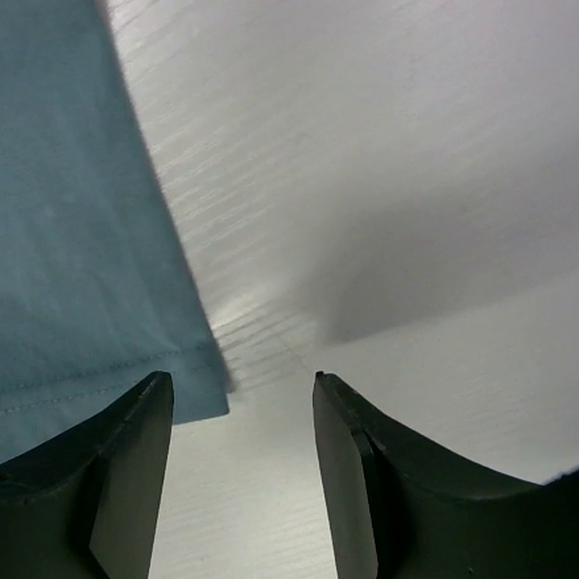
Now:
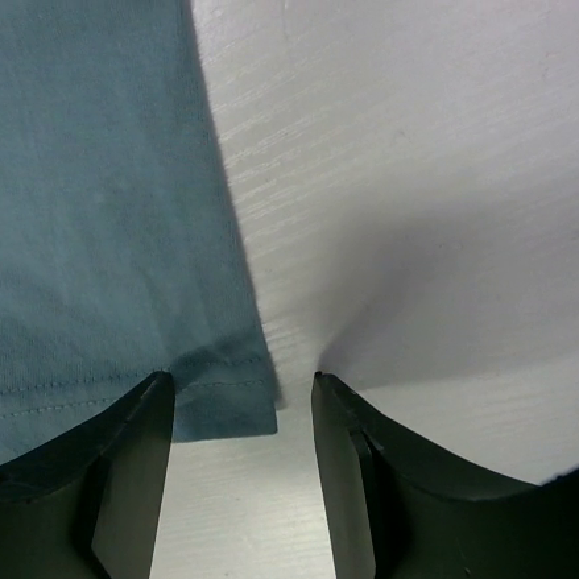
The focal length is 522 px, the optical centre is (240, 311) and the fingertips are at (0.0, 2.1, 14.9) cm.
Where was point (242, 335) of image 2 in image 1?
[188, 325]
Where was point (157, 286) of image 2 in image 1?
[109, 288]
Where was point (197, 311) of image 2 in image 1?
[146, 307]
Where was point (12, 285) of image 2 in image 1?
out of view
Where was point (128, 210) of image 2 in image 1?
[76, 221]
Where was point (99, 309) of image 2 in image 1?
[58, 313]
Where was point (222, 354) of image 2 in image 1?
[173, 344]
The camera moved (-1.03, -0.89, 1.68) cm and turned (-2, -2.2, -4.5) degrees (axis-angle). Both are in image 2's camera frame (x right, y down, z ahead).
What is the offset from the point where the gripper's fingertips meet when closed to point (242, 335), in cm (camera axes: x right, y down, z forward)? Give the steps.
Match in image 1: (188, 325)
Lens distortion: small
Corrected for the turn = (188, 325) rotated by (2, 2.2, 4.5) degrees = (208, 303)
Parallax in x = 208 - 242 = -34 px
Pixels from centre = 208 - 240 = -32 px
Depth = (focal length × move right - pixels from centre × move ahead) / parallax = (522 × (-1.03) - (-32) × 1.68) / (-34) = (-537.66 - (-53.76)) / (-34) = -483.9 / (-34) = 14.2 cm
Right of the camera = (x - centre x) × depth / focal length = (242 - 240) × 14.2 / 522 = 0.1 cm
Down from the camera = (y - centre y) × depth / focal length = (335 - 311) × 14.2 / 522 = 0.7 cm
From the fingertips = (right, down, depth) - fingertips = (0.1, 0.7, 14.2) - (0.0, 2.1, 14.9) = (0.1, -1.4, -0.7) cm
If I closed now, would that point be between the fingertips? maybe
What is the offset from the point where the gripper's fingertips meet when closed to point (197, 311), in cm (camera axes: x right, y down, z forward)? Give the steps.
Match in image 1: (146, 307)
Lens distortion: small
Corrected for the turn = (146, 307) rotated by (2, 2.2, 4.5) degrees = (168, 282)
Parallax in x = 168 - 197 = -29 px
Pixels from centre = 168 - 240 = -72 px
Depth = (focal length × move right - pixels from centre × move ahead) / parallax = (522 × (-1.03) - (-72) × 1.68) / (-29) = (-537.66 - (-120.96)) / (-29) = -416.7 / (-29) = 14.4 cm
Right of the camera = (x - centre x) × depth / focal length = (197 - 240) × 14.4 / 522 = -1.2 cm
Down from the camera = (y - centre y) × depth / focal length = (311 - 311) × 14.4 / 522 = 0.0 cm
From the fingertips = (right, down, depth) - fingertips = (-1.2, 0.0, 14.4) - (0.0, 2.1, 14.9) = (-1.2, -2.1, -0.5) cm
If I closed now, would that point be between the fingertips? maybe
